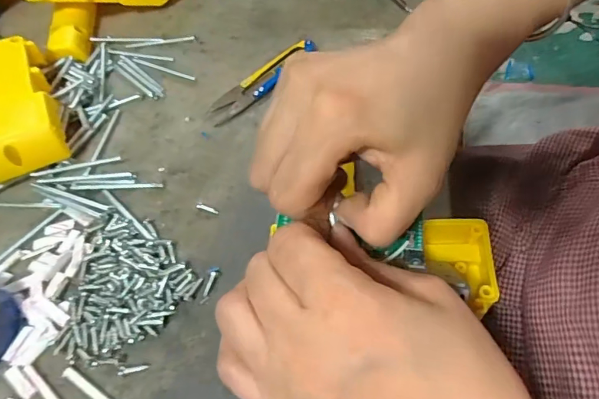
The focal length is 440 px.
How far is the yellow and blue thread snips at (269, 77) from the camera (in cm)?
34.3
